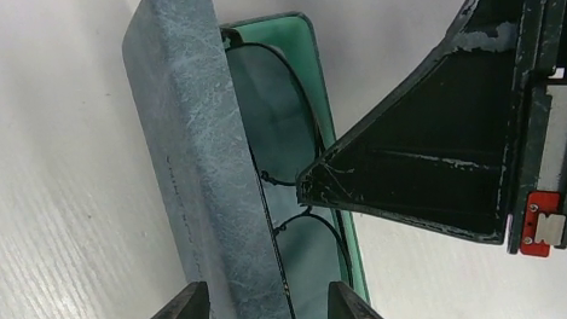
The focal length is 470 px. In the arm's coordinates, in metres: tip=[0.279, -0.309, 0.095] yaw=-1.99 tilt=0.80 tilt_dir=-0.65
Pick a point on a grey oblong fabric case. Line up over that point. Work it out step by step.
Grey oblong fabric case: at (178, 75)
Spot straight below the gripper: (266, 291)
Gap right in the image ≈ -0.025 m
Gap up in the image ≈ 0.064 m
Image right, in the arm's axes = (cos(yaw), sin(yaw)) = (cos(-1.99), sin(-1.99)) = (-0.407, -0.913)
Image up, in the arm's axes = (-sin(yaw), cos(yaw)) = (0.913, -0.407)
Move = gap right × image right + gap up × image up = -0.025 × (-0.407, -0.913) + 0.064 × (0.913, -0.407) = (0.069, -0.003) m
New position = tip + move = (0.279, -0.309) + (0.069, -0.003) = (0.348, -0.312) m
Length of the move = √(0.069² + (-0.003)²) = 0.069 m
Lined up before the move (within 0.02 m)? 0.069 ≥ 0.02, so no
